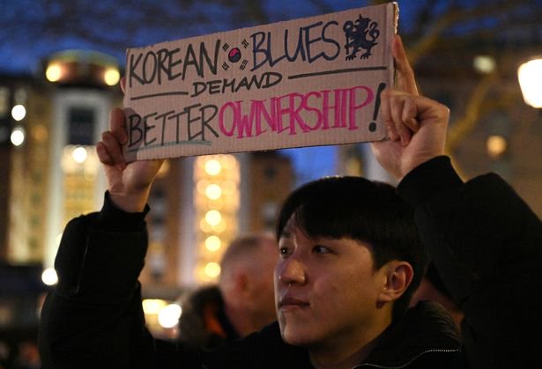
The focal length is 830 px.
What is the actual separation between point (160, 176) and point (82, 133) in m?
7.00

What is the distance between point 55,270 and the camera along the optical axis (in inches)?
94.1

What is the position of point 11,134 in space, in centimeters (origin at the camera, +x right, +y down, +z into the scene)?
(-233, -45, 740)

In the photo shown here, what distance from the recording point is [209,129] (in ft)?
7.68

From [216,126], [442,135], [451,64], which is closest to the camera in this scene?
[442,135]

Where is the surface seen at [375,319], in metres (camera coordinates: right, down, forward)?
(0.29, 0.37, 2.29)

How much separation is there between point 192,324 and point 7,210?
57060mm

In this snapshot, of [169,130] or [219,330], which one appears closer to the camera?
[169,130]

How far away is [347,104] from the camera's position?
2.12m

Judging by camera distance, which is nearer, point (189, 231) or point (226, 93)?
point (226, 93)

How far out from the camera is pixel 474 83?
51.4 metres

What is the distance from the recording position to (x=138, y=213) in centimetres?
244

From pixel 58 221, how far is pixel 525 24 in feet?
190

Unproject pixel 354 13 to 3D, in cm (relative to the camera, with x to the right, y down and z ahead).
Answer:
(22, -44, 214)

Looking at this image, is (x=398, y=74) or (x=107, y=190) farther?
(x=107, y=190)

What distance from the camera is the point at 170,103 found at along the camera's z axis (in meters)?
2.43

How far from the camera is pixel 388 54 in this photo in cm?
207

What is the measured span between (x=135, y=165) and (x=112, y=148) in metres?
0.09

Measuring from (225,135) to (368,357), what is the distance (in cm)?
72

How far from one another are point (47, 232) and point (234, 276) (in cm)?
6388

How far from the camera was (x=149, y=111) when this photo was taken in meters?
2.46

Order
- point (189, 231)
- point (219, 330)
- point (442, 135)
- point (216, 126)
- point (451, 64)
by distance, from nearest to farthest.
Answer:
point (442, 135), point (216, 126), point (219, 330), point (451, 64), point (189, 231)

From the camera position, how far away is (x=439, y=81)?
53438 mm
